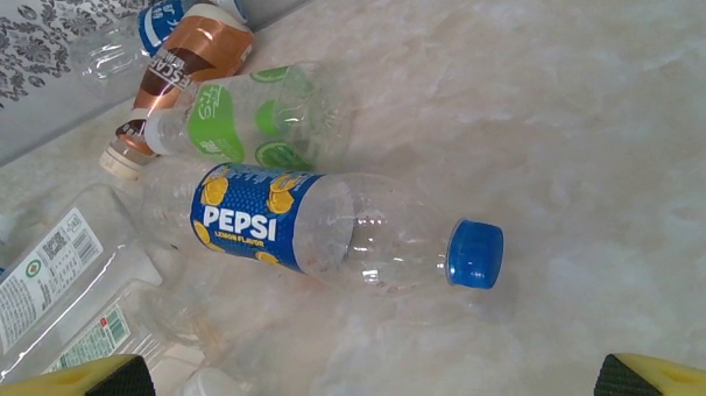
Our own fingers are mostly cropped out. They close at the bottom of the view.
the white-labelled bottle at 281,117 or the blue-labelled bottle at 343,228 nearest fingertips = the blue-labelled bottle
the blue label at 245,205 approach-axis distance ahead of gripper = 15 centimeters
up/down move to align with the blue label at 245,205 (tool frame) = down: 4 centimeters
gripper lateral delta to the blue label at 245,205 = left: 7 centimeters
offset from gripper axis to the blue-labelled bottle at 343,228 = left: 1 centimeter, then down: 4 centimeters
